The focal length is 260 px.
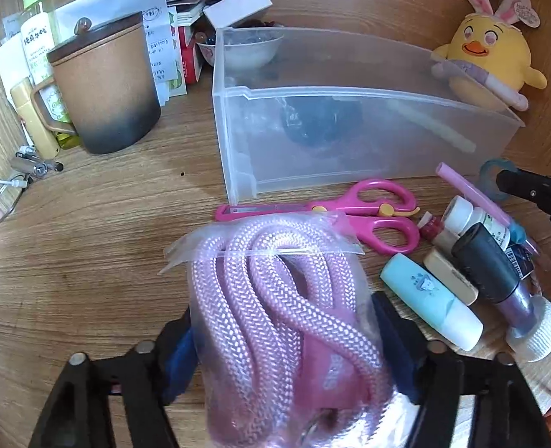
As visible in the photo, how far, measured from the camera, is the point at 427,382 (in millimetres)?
56

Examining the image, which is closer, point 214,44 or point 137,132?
point 137,132

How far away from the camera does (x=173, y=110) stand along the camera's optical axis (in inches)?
9.35

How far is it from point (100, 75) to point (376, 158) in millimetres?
213

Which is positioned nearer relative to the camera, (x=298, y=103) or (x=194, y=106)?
(x=298, y=103)

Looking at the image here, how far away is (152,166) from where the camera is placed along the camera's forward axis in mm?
186

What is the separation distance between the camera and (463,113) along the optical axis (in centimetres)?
12.7

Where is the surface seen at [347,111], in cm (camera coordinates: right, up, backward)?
(3.6, 5.9, -12.1)

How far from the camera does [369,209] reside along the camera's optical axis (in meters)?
0.155

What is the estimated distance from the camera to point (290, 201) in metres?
0.166

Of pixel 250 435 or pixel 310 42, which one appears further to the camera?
pixel 310 42

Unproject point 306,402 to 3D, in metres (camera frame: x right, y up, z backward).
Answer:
(0.010, -0.061, -0.072)

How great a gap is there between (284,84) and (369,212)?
19.0 cm

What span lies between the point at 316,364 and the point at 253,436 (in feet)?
0.113

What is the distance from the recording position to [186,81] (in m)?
0.248

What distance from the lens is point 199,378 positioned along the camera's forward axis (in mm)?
102

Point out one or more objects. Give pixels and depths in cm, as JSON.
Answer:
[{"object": "tape roll", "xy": [490, 176], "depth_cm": 17.3}, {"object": "brown lidded mug", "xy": [104, 85], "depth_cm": 14.4}]

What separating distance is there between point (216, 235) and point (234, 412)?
6.9 centimetres
